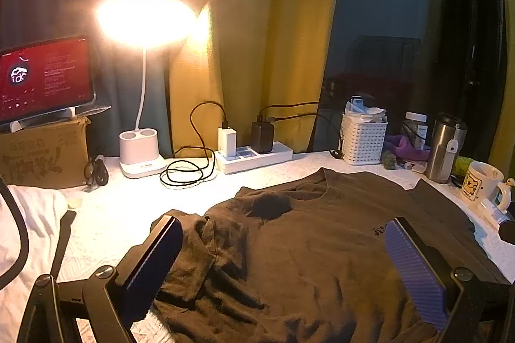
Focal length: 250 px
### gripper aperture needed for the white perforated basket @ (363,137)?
107 millimeters

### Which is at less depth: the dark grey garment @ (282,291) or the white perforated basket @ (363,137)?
the dark grey garment

